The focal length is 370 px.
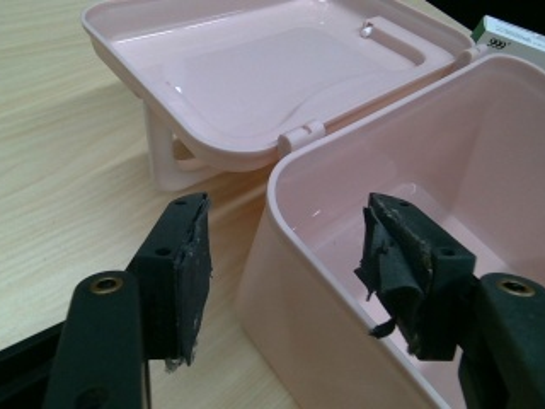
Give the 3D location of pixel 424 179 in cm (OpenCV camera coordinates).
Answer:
(13.1, -2.1, 32.4)

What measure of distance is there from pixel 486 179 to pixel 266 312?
0.682 ft

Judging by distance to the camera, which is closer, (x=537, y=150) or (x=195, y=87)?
(x=195, y=87)

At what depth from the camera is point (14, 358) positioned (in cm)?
6.2

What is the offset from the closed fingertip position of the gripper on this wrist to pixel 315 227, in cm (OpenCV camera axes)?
(2.8, 1.0, 16.9)

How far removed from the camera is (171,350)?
76 mm

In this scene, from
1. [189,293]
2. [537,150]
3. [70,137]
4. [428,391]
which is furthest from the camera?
[70,137]

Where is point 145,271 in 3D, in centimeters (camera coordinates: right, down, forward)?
(-2.5, 1.3, 7.3)

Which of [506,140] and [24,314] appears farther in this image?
[506,140]

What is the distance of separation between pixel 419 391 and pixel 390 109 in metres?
0.124

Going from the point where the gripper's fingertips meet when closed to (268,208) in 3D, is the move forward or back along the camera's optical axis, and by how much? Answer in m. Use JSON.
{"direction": "forward", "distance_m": 0.021}

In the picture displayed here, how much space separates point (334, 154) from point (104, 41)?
13.8 centimetres

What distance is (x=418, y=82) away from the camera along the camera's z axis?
21.3 centimetres

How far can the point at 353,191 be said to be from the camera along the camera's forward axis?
254 mm

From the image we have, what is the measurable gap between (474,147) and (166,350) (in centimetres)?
27.7

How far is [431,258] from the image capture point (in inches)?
2.99

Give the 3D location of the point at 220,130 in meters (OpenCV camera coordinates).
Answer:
(-0.027, -0.038, 0.189)

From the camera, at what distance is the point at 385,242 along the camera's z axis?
9.3 cm

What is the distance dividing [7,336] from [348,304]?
19.5cm

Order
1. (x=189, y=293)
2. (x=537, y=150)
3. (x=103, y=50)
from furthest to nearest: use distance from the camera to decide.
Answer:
1. (x=537, y=150)
2. (x=103, y=50)
3. (x=189, y=293)

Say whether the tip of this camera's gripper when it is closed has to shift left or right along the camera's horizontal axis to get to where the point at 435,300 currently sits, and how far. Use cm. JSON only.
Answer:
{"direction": "right", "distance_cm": 2.8}

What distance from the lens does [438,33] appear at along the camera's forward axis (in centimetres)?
26.7

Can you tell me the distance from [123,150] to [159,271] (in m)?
0.241

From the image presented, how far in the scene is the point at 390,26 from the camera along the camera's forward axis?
0.930 feet

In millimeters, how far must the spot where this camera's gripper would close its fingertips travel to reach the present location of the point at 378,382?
62

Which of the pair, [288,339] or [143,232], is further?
[143,232]

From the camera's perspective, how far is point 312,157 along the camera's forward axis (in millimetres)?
157
